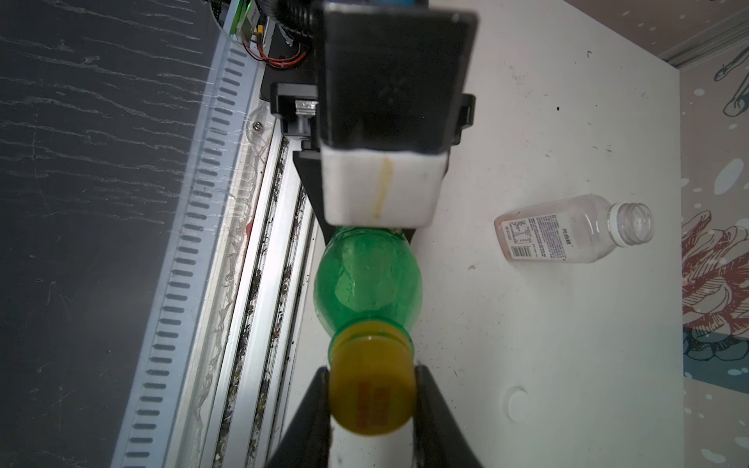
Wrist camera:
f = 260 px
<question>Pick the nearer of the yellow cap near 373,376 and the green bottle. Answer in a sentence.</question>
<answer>I'd say the yellow cap.</answer>
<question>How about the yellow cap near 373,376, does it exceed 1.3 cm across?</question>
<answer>yep</answer>
